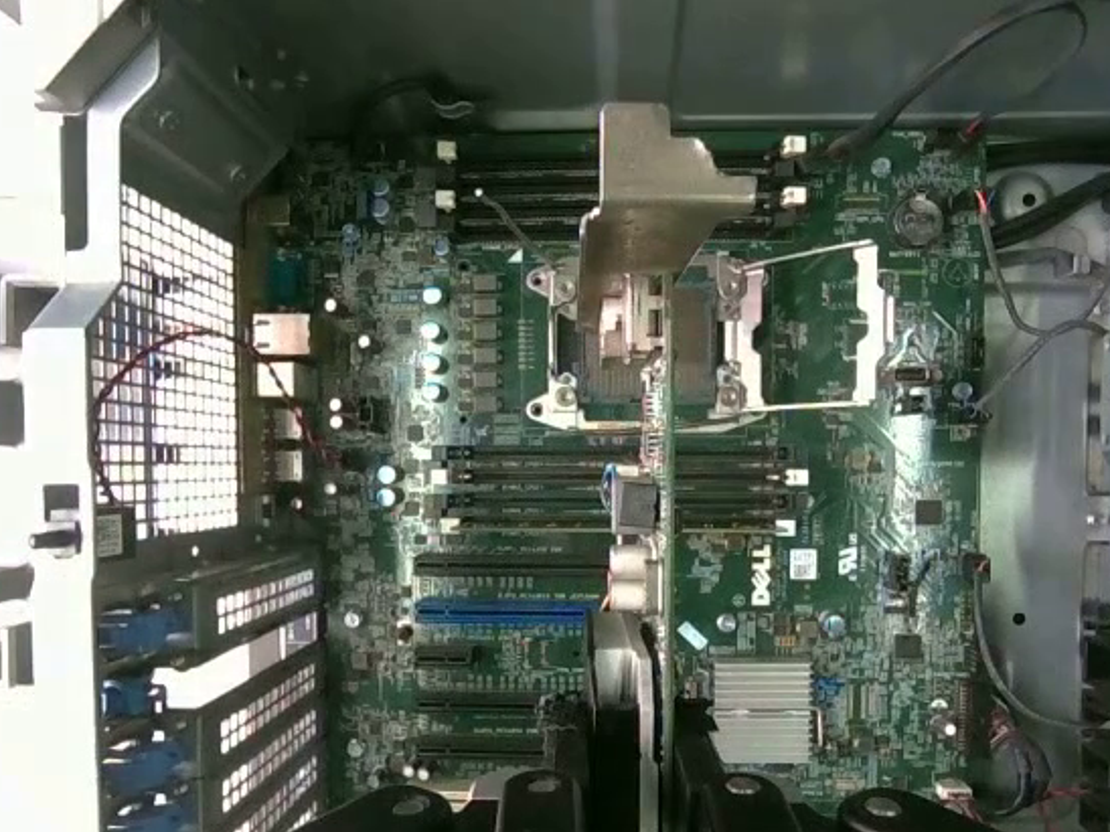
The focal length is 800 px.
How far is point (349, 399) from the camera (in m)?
0.348
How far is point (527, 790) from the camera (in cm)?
10.8
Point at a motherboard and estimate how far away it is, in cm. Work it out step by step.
Pixel: (466, 492)
Edge pixels: (268, 471), (977, 469)
Size in the image = sqrt((977 - 268)^2 + (471 - 469)^2) = 709 px
True size: about 30.1 cm
Distance from the camera = focal length * true size / size in the image = 800 * 30.1 / 709 = 34.0 cm
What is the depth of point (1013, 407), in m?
0.350
